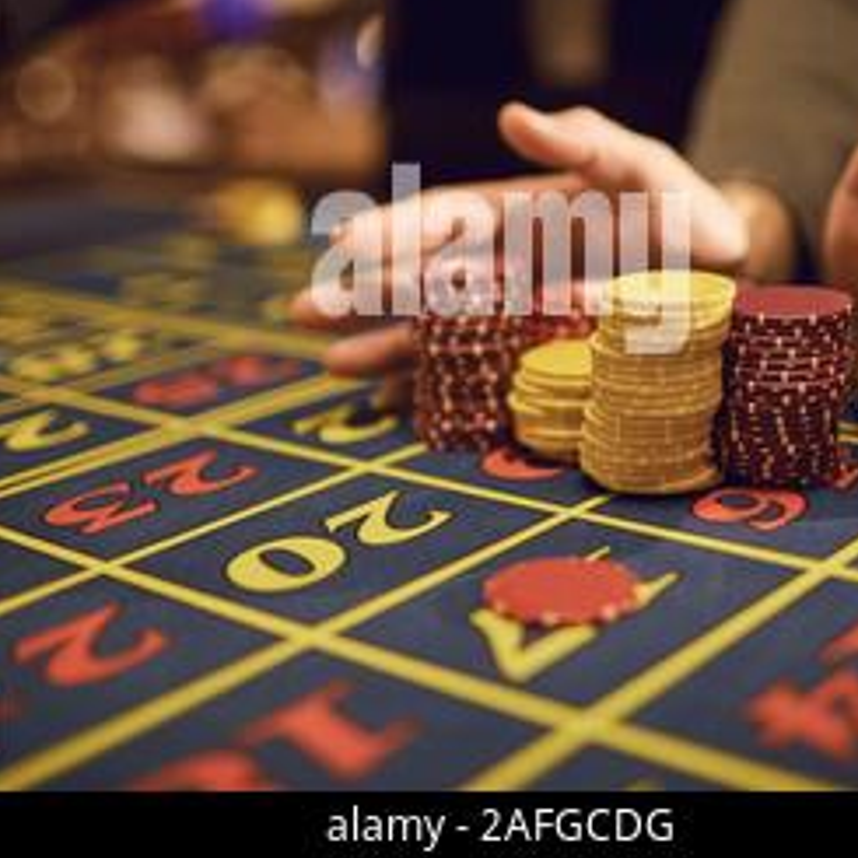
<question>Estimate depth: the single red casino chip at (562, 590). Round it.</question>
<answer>Roughly 21 inches from the viewpoint.</answer>
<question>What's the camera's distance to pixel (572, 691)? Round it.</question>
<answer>About 20 inches from the camera.</answer>
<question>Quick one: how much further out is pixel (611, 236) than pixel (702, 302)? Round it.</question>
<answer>The gap is 4 inches.</answer>
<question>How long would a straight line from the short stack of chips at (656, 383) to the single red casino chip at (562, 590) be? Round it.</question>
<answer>They're about 4 inches apart.</answer>
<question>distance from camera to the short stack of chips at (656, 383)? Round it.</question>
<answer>24 inches from the camera.</answer>
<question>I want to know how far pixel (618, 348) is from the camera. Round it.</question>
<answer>I'd estimate 24 inches.</answer>
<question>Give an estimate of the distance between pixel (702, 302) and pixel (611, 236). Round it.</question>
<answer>Roughly 4 inches.</answer>
